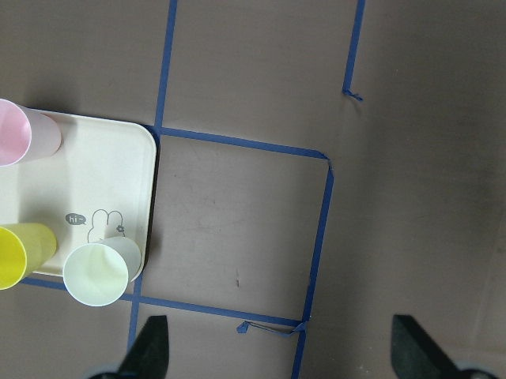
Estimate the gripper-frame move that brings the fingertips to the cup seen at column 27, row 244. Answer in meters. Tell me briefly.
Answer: Move 0.285 meters left, 0.037 meters down and 0.269 meters forward.
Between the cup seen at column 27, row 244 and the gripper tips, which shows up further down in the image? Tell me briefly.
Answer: The gripper tips are further down in the image.
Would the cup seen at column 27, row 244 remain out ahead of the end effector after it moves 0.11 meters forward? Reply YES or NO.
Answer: YES
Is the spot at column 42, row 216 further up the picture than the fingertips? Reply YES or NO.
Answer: YES.
